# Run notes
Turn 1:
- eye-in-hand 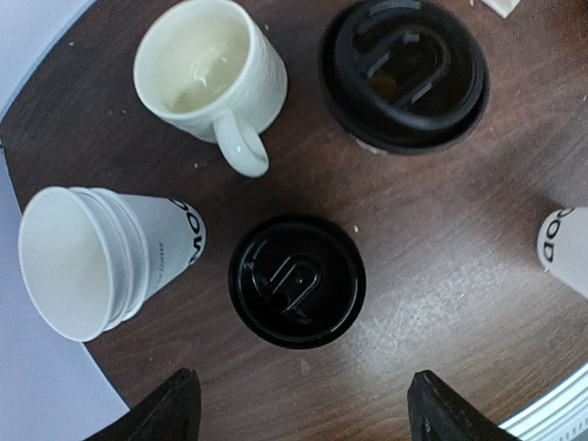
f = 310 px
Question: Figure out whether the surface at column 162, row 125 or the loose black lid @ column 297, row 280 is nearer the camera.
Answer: It looks like the loose black lid @ column 297, row 280 is nearer.

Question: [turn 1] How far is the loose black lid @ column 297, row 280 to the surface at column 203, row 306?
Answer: I get 122 mm.

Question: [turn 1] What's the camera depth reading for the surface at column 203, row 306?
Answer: The depth is 282 mm.

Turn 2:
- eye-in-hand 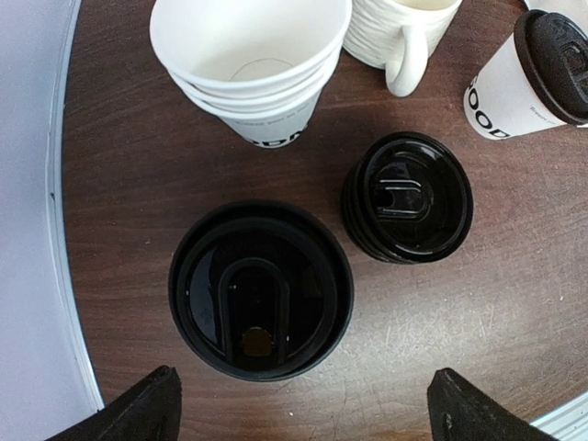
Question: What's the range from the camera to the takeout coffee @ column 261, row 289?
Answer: Around 131 mm.

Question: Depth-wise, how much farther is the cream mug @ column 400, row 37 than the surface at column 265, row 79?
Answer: The gap is 87 mm.

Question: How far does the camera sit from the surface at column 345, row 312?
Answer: 140 mm from the camera.

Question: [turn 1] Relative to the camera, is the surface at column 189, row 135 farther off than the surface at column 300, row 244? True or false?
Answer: true

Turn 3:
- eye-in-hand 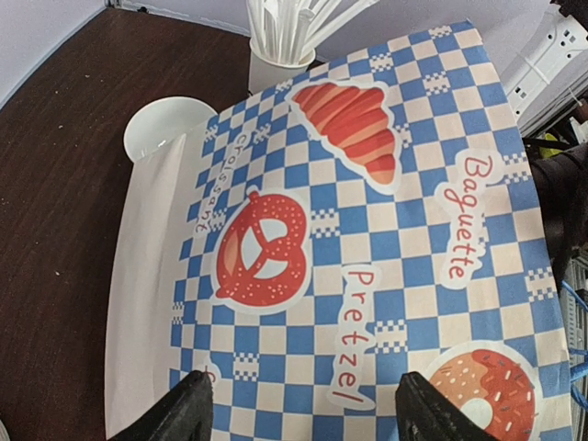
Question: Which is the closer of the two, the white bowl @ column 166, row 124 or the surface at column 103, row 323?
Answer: The closer one is the surface at column 103, row 323.

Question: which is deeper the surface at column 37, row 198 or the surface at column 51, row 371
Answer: It would be the surface at column 37, row 198.

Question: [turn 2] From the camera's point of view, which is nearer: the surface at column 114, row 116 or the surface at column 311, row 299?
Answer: The nearer one is the surface at column 311, row 299.

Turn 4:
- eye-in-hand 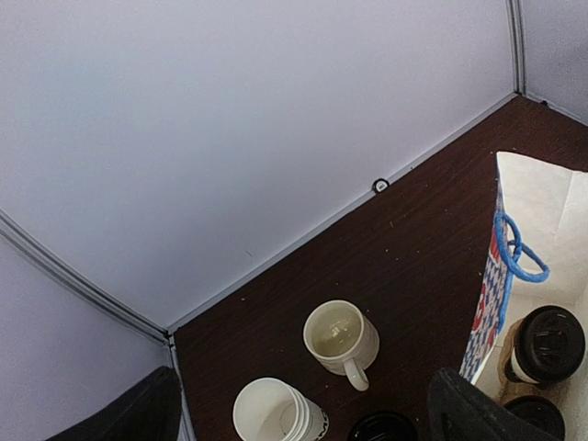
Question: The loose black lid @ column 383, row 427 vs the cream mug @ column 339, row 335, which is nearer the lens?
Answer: The closer one is the loose black lid.

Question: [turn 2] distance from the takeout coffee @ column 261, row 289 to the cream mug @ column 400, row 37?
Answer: Around 203 mm, point to point.

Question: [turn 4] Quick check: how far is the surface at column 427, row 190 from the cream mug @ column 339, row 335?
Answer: Around 347 mm, point to point.

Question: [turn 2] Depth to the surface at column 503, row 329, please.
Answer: I'd say 252 mm.

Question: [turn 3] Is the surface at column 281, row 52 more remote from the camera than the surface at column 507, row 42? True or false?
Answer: false

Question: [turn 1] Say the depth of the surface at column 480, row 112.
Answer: About 127 mm.

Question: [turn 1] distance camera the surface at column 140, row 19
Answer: I'd say 255 mm.

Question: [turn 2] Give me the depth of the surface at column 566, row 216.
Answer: Roughly 253 mm.

